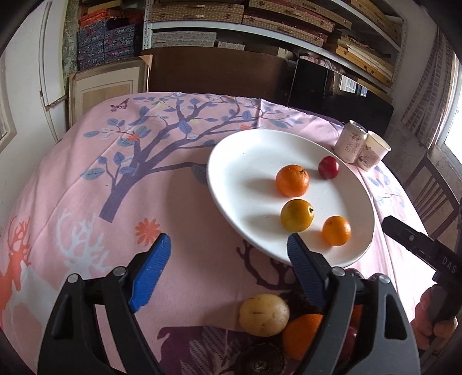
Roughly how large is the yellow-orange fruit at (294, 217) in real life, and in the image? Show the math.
Physical size ≈ 3.8 cm
Edges: (285, 229), (308, 202)
Size in the image = √((308 - 285)² + (229 - 202)²) = 35 px
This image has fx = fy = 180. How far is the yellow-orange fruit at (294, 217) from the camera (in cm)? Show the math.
Depth = focal length · physical size / size in the image = 180 · 3.8 / 35 = 19.5 cm
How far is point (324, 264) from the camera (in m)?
0.07
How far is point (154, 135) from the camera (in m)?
0.30
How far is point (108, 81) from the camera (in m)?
0.75
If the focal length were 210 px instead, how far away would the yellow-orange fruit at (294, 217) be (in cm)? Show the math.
Depth = focal length · physical size / size in the image = 210 · 3.8 / 35 = 22.8 cm
